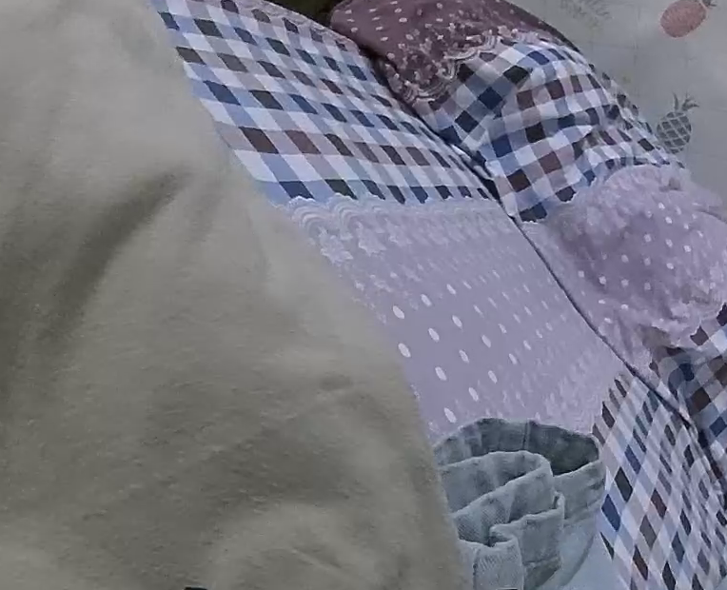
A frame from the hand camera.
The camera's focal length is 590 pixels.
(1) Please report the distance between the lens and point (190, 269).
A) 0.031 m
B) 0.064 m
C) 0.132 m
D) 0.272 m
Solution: C
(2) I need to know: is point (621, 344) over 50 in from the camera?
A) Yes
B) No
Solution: B
